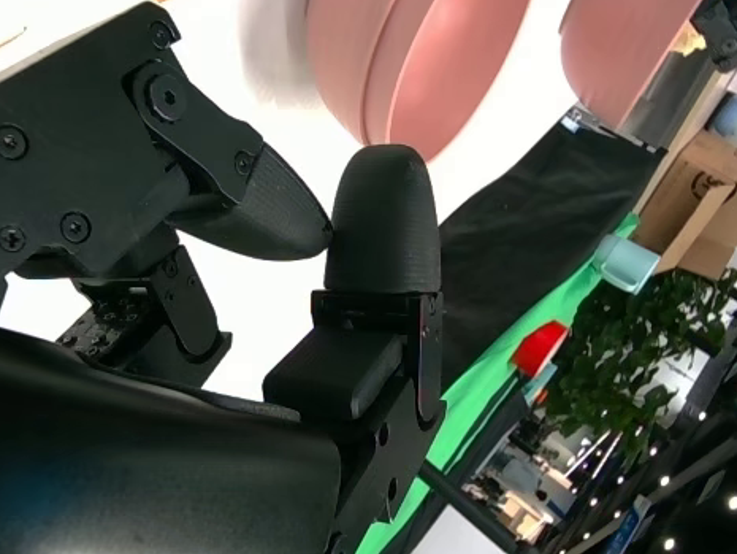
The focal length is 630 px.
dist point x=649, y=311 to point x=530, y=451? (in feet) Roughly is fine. 5
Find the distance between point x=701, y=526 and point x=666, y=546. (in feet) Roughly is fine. 1
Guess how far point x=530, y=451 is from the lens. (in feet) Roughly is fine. 15
